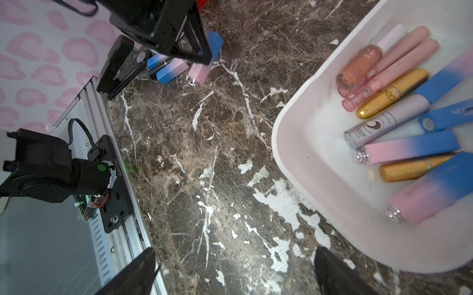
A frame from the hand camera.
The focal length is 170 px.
Question: Which way, up or down in the image, would the orange-pink bottle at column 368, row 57 have to slide to end up at the gold tube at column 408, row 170? Format: JSON
Answer: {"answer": "down"}

Question: To bring the gold tube into line with the stationary gripper, toward which side of the picture should it be moved? Format: JSON
Answer: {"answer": "left"}

Question: With the gripper held still, toward which side of the image should the orange-pink bottle be moved to come in line with it? Format: JSON
Answer: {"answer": "left"}

Question: If the gripper travels 0.2 m the way it's pointing, do its fingertips pass the point level with the gold tube? Format: JSON
Answer: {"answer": true}

